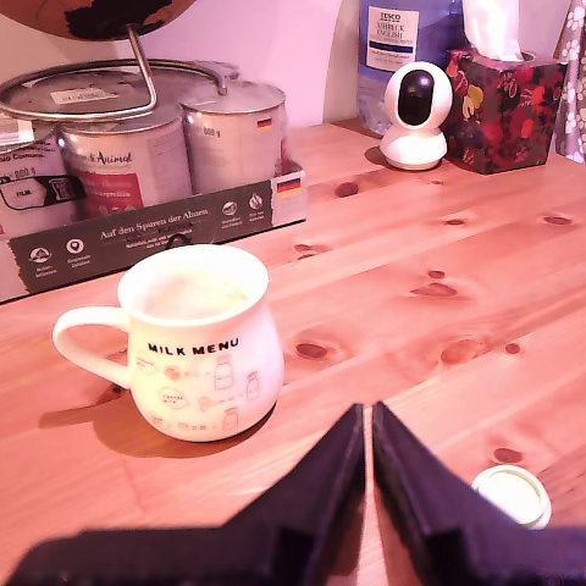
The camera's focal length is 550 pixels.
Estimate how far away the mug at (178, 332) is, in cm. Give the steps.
Real size ≈ 11.3 cm
Opposite edges: (133, 267), (244, 428)
Size in pixels = √((244 - 133)² + (428 - 267)²) = 196 px
Distance from the camera = focal length · real size / size in pixels = 550 · 11.3 / 196 = 31.7 cm
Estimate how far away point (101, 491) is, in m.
0.305
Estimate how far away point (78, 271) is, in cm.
46.7
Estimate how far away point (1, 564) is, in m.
0.270
